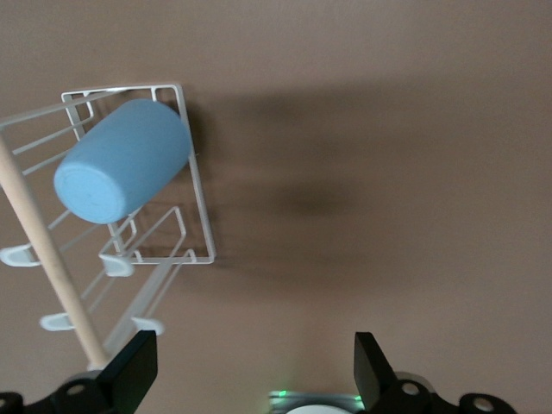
Prompt: If this photo were printed across a two-page spread, which page would the light-blue cup be on, right or left?
Response: Left.

Prompt: Imagine arms parked at each side of the frame. Which arm, left or right, would need to stretch less to reach the light-blue cup?
Response: Left.

